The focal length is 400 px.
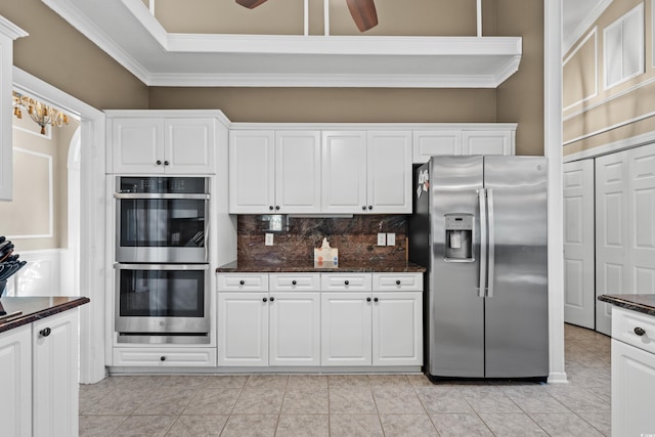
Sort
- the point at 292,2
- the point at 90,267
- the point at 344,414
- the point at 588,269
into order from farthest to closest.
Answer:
the point at 588,269 → the point at 292,2 → the point at 90,267 → the point at 344,414

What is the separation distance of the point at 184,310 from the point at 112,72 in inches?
86.4

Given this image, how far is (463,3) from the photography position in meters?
4.09

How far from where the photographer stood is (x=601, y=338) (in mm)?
4598

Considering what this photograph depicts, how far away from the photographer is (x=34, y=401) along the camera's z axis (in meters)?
1.78

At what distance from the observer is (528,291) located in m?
3.25

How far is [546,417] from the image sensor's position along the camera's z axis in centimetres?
275

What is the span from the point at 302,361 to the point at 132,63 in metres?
3.19

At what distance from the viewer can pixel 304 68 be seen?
397cm

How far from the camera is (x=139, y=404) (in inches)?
115

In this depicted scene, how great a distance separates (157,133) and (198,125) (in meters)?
0.36

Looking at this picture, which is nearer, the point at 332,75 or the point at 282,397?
the point at 282,397

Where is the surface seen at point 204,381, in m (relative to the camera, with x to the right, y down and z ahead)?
(-1.04, 1.37, 3.37)

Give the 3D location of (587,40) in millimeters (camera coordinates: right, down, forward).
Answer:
(3204, -2191, 4906)

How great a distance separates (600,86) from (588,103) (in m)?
0.25

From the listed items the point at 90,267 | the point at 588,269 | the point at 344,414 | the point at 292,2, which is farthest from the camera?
the point at 588,269

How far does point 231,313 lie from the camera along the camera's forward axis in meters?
3.47

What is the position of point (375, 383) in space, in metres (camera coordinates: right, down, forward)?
(0.40, 1.37, 3.33)

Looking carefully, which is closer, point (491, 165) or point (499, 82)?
point (491, 165)

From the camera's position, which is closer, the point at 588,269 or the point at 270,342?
the point at 270,342

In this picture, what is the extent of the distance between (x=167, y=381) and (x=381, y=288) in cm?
198

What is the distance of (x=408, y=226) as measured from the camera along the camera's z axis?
13.5ft

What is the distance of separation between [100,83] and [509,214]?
11.7 feet
